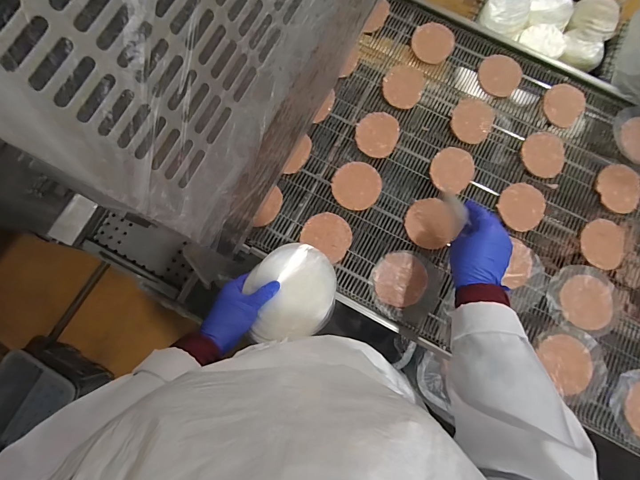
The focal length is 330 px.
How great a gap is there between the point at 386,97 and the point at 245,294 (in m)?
0.46

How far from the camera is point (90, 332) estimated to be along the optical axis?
1.61 m

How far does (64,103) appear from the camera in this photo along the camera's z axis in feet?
0.90

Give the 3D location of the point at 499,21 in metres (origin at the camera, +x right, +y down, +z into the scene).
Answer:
(0.541, -0.659, 1.008)

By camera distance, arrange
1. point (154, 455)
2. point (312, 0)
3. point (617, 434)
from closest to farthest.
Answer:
point (154, 455) → point (312, 0) → point (617, 434)

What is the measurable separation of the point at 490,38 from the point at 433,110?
21.0 cm

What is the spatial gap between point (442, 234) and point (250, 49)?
41.5 centimetres

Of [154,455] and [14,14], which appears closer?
[154,455]

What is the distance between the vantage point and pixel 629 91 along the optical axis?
0.90m

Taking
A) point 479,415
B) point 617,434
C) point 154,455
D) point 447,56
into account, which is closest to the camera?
point 154,455

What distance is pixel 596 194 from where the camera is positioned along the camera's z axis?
0.62 metres

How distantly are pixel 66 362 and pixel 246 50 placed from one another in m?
1.80

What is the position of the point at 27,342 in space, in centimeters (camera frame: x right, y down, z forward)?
(-138.1, 48.1, 157.7)

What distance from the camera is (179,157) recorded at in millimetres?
361

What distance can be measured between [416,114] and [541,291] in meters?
0.40

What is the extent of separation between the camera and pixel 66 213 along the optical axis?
2.739 ft

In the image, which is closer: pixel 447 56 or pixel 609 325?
pixel 609 325

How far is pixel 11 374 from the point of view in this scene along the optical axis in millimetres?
1441

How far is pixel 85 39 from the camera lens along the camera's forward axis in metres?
0.28

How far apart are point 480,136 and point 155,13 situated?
1.872ft

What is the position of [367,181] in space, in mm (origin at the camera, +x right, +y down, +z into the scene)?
(89, -110, 624)

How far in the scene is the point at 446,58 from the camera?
2.210ft
